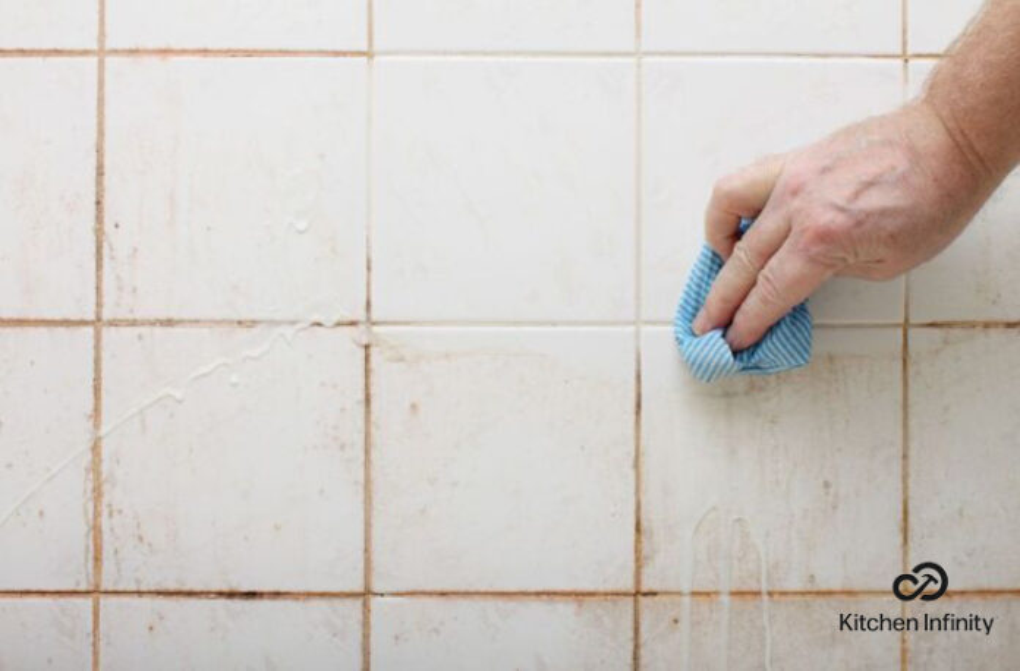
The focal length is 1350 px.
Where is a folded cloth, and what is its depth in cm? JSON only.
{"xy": [715, 347], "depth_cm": 73.0}
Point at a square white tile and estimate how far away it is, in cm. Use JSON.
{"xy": [737, 135], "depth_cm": 75.7}
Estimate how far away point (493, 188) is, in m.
0.758
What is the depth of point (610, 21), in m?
0.755
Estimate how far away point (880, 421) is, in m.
0.759
